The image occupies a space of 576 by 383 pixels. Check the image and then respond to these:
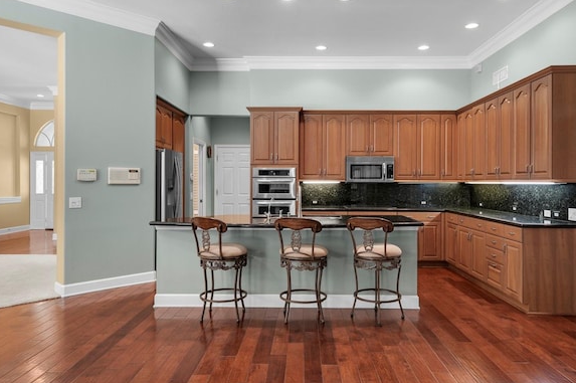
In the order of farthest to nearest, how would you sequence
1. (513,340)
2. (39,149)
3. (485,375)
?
(39,149) > (513,340) > (485,375)

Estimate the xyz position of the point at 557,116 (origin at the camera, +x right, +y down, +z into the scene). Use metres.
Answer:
(2.74, -0.77, 3.87)

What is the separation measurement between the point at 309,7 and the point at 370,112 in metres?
2.37

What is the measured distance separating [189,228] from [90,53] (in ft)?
8.50

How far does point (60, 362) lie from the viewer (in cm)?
290

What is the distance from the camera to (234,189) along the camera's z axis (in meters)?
8.11

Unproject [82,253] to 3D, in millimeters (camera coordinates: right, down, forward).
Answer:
(-2483, 755, 4713)

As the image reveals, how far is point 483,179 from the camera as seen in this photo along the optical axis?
5.42 meters

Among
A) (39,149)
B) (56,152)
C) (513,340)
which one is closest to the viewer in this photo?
(513,340)

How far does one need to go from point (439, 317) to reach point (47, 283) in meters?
4.79

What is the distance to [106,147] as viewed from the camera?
192 inches

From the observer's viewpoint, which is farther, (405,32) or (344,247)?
(405,32)

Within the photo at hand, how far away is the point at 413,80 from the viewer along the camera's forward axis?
21.8ft

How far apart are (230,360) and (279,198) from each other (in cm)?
368

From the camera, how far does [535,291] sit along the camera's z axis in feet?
12.8

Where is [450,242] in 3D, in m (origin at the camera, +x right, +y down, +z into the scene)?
(2.54, 0.80, 5.96)

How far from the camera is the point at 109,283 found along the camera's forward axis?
16.1 feet

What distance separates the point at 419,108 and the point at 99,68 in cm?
497

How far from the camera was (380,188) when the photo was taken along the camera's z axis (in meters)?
6.87

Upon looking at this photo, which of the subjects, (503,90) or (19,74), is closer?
(503,90)

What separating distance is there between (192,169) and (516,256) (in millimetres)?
5172

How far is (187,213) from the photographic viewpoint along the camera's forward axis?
6694 millimetres

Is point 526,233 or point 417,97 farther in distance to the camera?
point 417,97
